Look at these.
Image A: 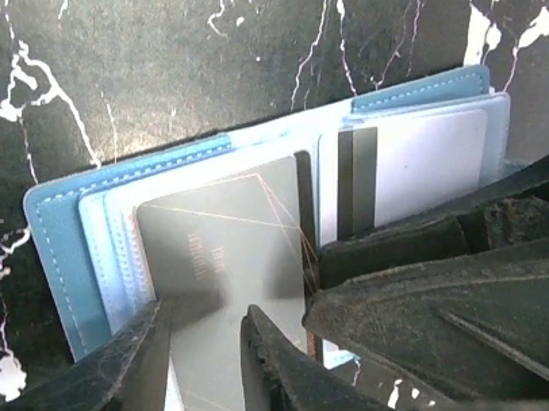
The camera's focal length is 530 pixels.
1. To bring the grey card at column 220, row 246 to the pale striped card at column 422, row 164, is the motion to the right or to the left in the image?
right
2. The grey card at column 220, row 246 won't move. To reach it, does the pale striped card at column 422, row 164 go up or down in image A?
down
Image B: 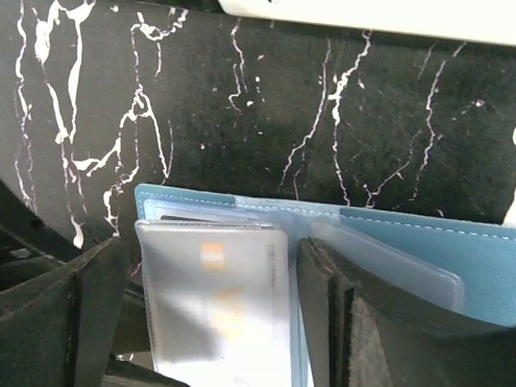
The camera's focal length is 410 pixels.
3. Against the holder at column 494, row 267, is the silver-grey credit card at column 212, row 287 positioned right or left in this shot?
left
